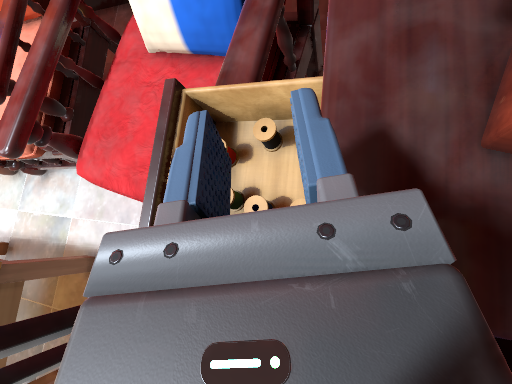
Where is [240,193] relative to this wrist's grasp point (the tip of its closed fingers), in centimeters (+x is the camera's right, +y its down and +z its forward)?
(-2.0, 3.4, 18.6)

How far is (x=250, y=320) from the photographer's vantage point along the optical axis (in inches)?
2.15

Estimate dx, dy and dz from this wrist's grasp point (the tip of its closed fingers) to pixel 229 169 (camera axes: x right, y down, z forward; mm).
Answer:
(-15, 19, 9)

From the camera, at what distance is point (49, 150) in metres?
0.799

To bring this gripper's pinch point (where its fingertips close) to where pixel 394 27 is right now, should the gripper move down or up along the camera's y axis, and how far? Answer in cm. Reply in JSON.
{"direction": "up", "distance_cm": 8.2}

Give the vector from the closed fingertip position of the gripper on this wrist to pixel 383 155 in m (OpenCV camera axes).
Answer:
(0.081, 0.009, 0.030)

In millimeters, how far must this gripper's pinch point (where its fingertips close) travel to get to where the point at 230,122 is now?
226

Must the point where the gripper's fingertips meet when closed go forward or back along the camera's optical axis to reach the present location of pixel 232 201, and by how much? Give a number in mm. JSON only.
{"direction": "forward", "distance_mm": 149}

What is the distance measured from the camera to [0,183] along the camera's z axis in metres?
1.363

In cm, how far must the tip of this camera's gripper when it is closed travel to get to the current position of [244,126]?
21.4

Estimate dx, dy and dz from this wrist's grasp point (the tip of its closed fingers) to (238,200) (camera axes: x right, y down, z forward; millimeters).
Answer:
(-22, 42, 169)

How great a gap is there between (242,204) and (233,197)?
36 mm

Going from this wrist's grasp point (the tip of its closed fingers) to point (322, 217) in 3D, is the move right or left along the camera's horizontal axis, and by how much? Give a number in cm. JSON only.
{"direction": "right", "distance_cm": 1.7}

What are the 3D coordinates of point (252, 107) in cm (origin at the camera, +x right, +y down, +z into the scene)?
(-0.4, -10.1, 29.4)

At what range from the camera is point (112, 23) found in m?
1.306

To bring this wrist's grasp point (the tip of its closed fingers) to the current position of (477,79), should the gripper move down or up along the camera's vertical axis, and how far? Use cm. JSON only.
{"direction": "up", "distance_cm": 3.6}

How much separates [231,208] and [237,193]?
20mm

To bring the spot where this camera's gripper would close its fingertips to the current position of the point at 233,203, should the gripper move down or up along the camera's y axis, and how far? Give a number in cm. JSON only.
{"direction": "down", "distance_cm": 4.5}

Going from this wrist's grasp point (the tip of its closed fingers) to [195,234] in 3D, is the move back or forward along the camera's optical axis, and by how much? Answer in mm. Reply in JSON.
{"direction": "back", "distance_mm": 57}
